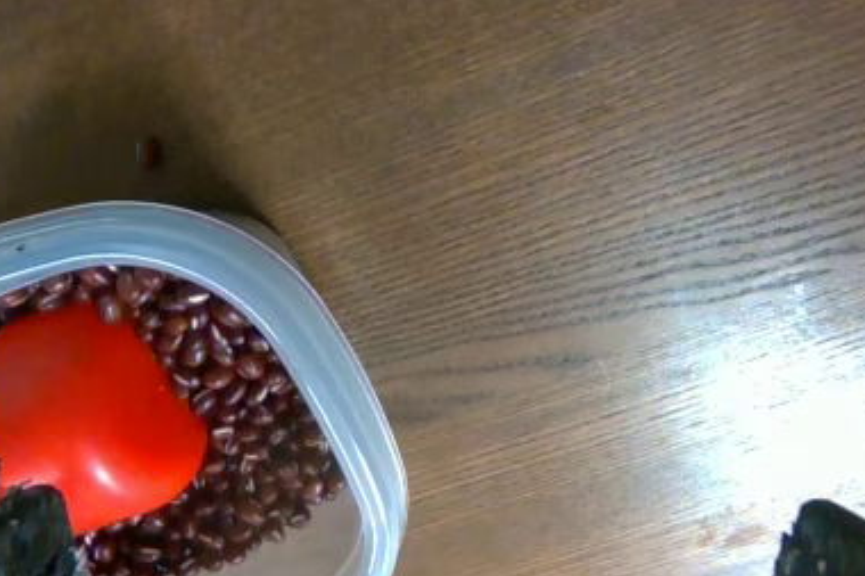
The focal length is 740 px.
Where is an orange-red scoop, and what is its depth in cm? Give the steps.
Position in the image: (87, 431)
Endpoints: (11, 327), (144, 511)
Size in pixels = √((144 - 11)² + (511 - 327)²) = 227 px
Actual size ≈ 5.4 cm
Depth = focal length × actual size / size in pixels = 740 × 5.4 / 227 = 17.6 cm
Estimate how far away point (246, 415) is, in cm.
18.9
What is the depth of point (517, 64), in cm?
20.0
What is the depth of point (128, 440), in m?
0.17
